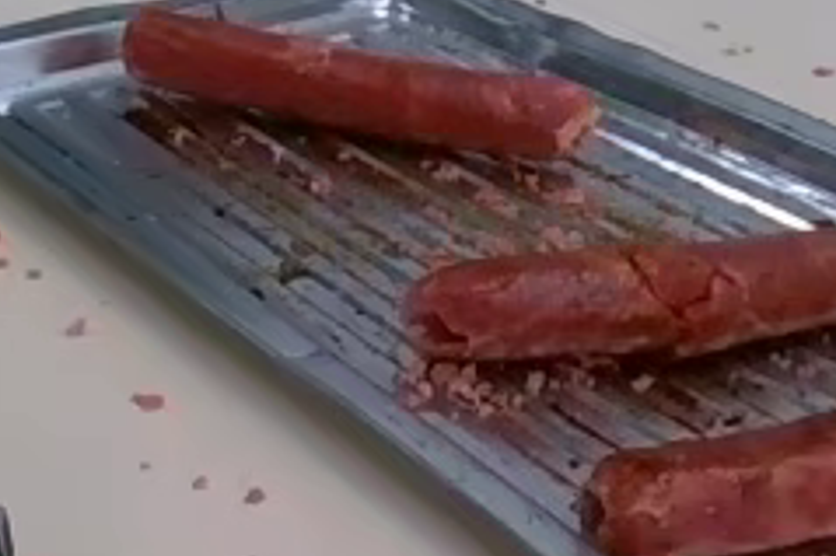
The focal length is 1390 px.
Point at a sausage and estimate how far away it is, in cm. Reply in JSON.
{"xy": [529, 117], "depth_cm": 27.5}
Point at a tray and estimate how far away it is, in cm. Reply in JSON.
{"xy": [295, 232], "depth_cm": 25.2}
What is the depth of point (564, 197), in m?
0.280
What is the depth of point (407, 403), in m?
0.211
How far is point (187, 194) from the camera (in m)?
0.258
